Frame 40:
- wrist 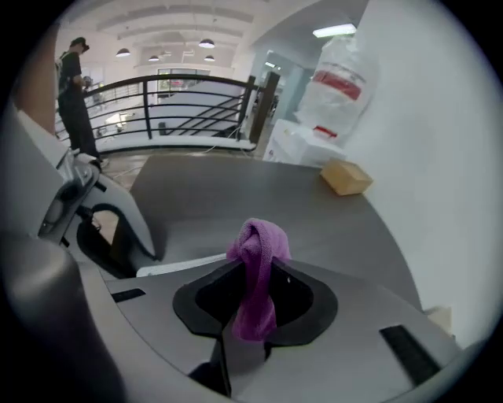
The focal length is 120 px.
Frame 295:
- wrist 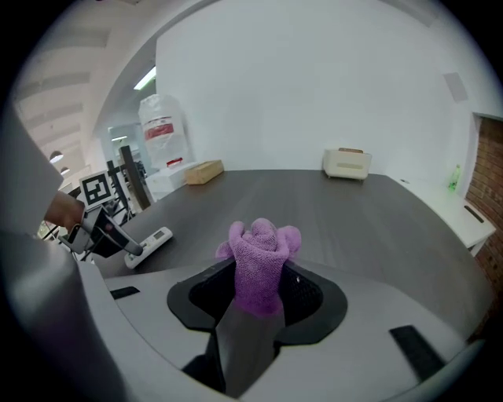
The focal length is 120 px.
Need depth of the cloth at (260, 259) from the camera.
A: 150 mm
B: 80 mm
B: 80 mm
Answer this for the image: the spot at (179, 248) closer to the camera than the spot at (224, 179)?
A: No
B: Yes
B: Yes
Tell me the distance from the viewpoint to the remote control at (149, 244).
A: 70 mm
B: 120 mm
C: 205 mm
C: 205 mm
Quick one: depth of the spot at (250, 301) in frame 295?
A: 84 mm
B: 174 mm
A: 84 mm
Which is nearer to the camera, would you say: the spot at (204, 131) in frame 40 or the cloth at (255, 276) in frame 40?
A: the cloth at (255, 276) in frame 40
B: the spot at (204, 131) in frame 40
A: the cloth at (255, 276) in frame 40
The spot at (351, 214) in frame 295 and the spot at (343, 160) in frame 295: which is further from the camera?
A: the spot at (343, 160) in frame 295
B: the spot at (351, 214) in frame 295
A: the spot at (343, 160) in frame 295
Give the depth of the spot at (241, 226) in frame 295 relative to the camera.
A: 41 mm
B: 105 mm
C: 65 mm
B: 105 mm
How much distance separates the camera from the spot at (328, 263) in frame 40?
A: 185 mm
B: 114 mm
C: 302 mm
A: 185 mm
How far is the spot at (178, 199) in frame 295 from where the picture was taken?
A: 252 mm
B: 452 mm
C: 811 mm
B: 452 mm
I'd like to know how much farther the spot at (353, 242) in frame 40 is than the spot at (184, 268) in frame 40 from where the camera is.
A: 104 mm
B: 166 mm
A: 104 mm
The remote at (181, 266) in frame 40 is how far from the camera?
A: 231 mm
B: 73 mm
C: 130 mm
C: 130 mm
